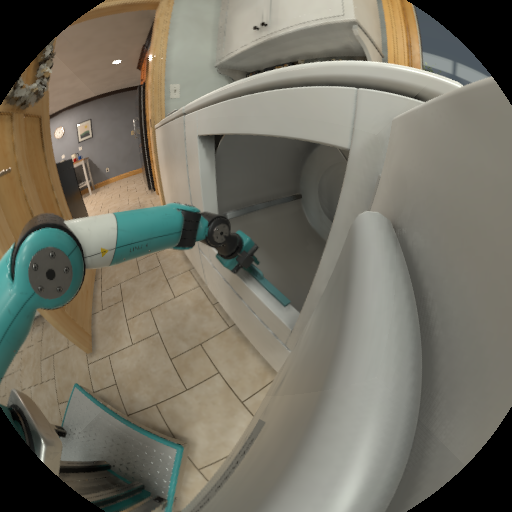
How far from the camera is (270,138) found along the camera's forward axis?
0.531m

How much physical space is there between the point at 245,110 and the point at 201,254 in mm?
654

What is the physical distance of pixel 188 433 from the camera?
40.8 centimetres

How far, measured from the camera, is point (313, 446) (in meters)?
0.016

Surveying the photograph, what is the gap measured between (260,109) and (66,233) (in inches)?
12.18

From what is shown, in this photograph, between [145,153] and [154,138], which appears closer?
[154,138]

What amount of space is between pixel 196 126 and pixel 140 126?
2377mm

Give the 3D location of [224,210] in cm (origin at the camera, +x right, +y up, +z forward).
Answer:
(-12.6, 18.2, 69.1)

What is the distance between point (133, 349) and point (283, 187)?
1108 mm

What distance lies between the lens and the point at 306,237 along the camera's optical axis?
89.8 cm

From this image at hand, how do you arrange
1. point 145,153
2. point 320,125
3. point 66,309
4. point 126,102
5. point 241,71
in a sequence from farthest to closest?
point 126,102
point 145,153
point 241,71
point 66,309
point 320,125

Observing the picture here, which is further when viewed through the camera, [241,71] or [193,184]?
[241,71]

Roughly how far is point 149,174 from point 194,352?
2.590 m

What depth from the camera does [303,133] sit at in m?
0.189

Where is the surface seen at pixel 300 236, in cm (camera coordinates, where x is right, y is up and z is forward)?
(22.6, 9.9, 88.7)

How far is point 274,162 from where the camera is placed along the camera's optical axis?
69.7 centimetres

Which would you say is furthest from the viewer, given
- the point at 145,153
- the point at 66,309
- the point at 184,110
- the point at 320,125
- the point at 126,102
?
the point at 126,102

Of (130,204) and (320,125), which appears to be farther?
(130,204)

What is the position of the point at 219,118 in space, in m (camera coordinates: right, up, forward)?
(-0.080, 0.303, 0.307)

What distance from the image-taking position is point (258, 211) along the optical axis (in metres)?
0.790

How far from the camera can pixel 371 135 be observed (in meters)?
0.126

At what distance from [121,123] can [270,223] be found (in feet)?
15.955

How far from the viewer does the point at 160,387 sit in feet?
1.782
